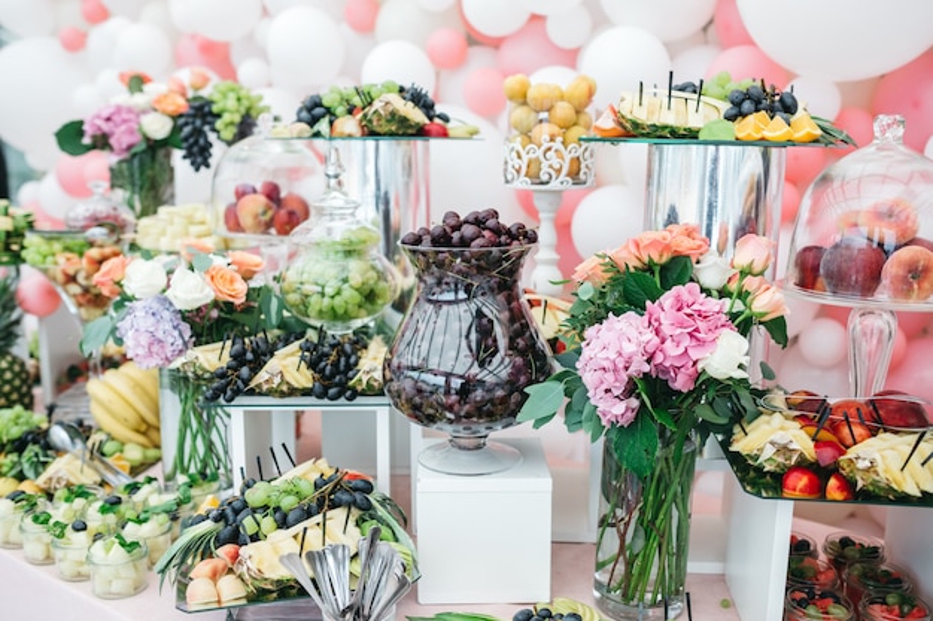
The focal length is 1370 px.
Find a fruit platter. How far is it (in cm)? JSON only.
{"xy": [716, 116], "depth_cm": 205.7}
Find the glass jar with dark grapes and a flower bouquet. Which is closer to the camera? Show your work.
Glass jar with dark grapes: pixel (465, 340), depth ~ 192.8 cm
Flower bouquet: pixel (161, 131), depth ~ 284.9 cm
Comparison: 192.8 < 284.9
Answer: glass jar with dark grapes
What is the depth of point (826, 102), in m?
2.391
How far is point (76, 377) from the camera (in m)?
3.016
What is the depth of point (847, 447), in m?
1.871
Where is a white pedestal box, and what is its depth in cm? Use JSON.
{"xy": [486, 533], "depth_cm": 197.7}
